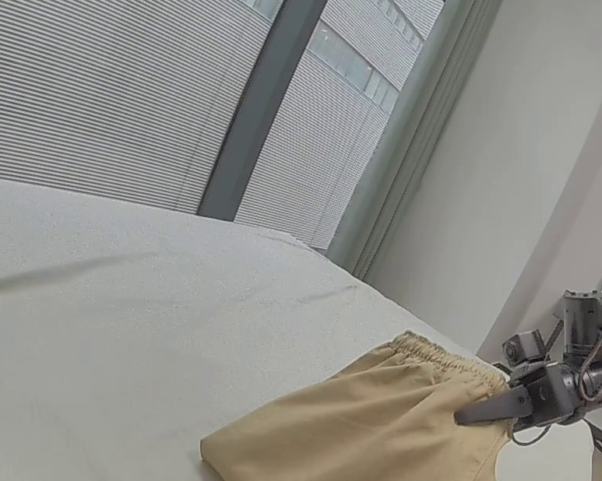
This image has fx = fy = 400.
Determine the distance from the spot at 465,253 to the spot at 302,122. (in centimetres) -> Approximately 110.2 cm.
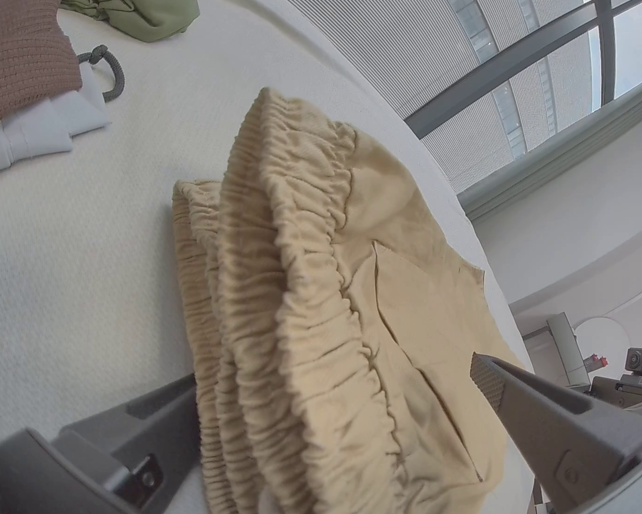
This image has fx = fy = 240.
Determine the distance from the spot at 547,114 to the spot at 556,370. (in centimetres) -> Approximately 223.7 cm.
